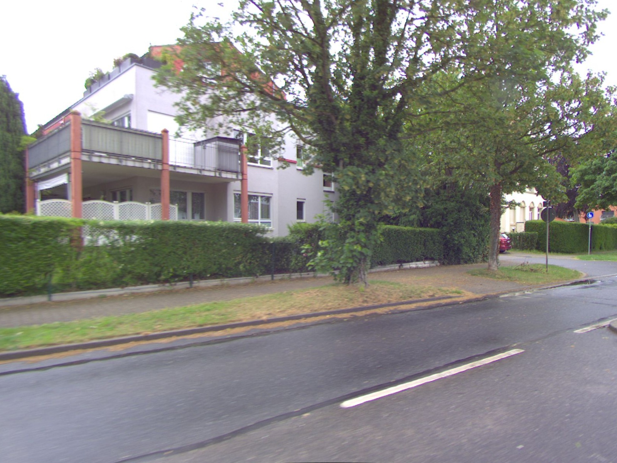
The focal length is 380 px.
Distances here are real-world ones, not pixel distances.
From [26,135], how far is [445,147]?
615 inches

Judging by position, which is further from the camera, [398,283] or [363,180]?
[398,283]

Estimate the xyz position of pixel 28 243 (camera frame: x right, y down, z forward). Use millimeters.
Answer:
(-5650, 230, 8077)

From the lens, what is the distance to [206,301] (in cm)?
777

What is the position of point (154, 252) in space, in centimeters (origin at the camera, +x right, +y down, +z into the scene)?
(-381, 50, 971)

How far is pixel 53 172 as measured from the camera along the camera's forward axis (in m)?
15.0

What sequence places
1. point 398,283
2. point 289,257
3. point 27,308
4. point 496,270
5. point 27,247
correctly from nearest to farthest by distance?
point 27,308
point 27,247
point 398,283
point 289,257
point 496,270

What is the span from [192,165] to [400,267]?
874 centimetres

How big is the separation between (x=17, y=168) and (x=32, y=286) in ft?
31.3

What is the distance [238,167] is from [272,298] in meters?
9.72

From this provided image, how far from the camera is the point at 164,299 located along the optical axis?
8361mm

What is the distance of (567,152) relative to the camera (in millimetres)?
13017

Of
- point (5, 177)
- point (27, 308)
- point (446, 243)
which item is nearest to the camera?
point (27, 308)

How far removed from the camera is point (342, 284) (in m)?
9.16

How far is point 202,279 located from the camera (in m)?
10.5

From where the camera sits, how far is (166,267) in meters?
9.88

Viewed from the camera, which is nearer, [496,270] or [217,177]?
[496,270]

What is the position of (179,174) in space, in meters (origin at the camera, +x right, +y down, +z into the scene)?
(-5.06, -2.17, 15.33)

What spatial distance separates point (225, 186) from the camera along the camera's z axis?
53.7ft

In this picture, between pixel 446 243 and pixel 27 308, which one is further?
pixel 446 243

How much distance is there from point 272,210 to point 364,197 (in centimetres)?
956

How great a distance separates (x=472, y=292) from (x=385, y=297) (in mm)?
2988

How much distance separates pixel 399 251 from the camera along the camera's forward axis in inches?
620
